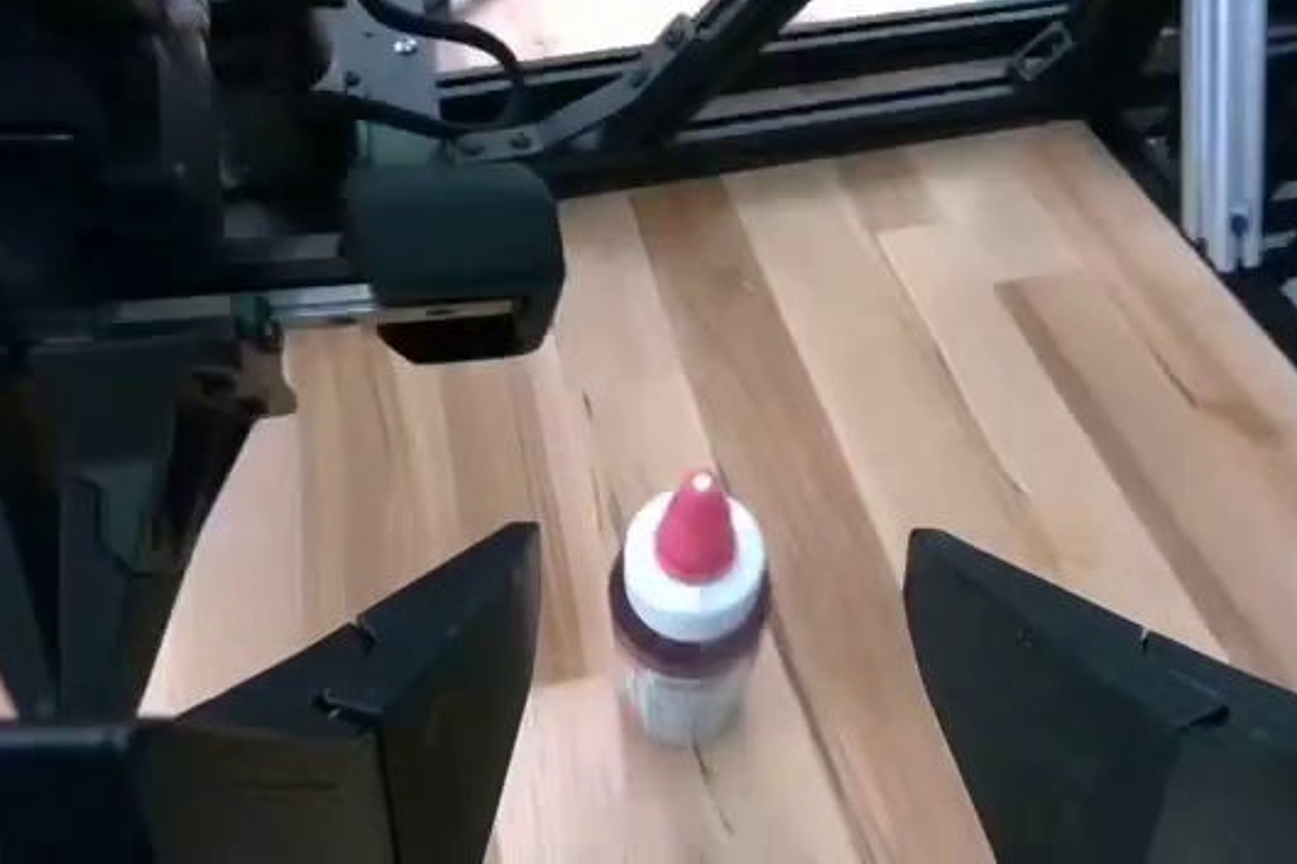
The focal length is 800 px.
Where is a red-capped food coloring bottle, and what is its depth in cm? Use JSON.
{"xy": [691, 571], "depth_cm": 15.3}
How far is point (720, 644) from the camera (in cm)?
16.3
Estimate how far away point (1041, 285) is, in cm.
32.2
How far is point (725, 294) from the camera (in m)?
0.317
